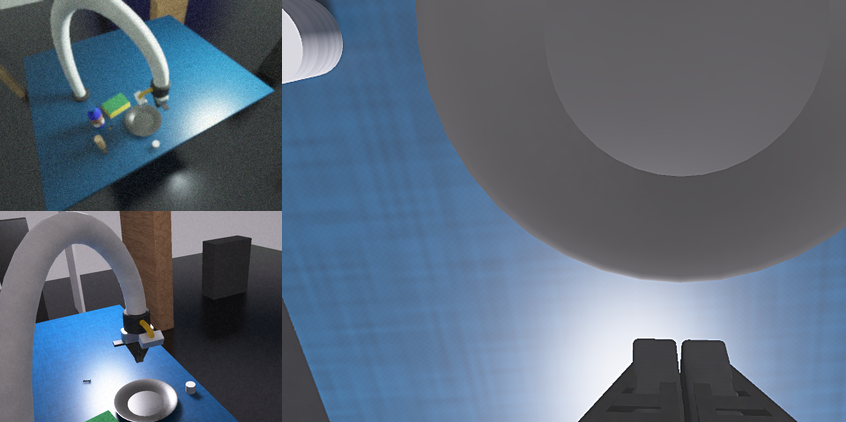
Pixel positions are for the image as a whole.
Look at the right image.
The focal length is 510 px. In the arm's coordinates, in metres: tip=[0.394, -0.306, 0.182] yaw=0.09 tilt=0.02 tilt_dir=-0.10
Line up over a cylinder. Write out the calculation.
Cylinder: pixel (293, 40)
Going straight down, the gripper lands at: (656, 222)
Gap right in the image ≈ -0.111 m
Gap up in the image ≈ 0.062 m
Image right, in the arm's axes = (cos(yaw), sin(yaw)) = (cos(0.09), sin(0.09)) = (0.996, 0.090)
Image up, in the arm's axes = (-sin(yaw), cos(yaw)) = (-0.090, 0.996)
Move = gap right × image right + gap up × image up = -0.111 × (0.996, 0.090) + 0.062 × (-0.090, 0.996) = (-0.116, 0.052) m
New position = tip + move = (0.394, -0.306) + (-0.116, 0.052) = (0.278, -0.254) m
Length of the move = √((-0.116)² + 0.052²) = 0.127 m
Lined up to begin with (within 0.02 m)? 0.127 ≥ 0.02, so no
